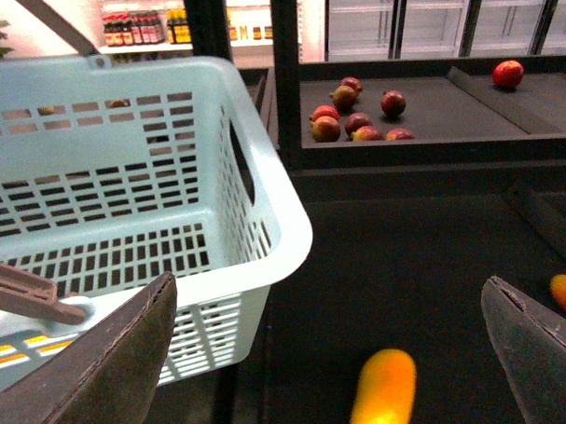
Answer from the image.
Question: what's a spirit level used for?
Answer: it's used to check whether a surface is perfectly horizontal or vertical.

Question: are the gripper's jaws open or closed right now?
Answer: the gripper is open.

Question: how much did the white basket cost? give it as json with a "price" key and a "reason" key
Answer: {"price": null, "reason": "can't tell what it cost from a photo"}

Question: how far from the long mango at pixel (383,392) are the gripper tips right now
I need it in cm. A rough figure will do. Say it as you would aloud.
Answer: Thirty-five centimetres

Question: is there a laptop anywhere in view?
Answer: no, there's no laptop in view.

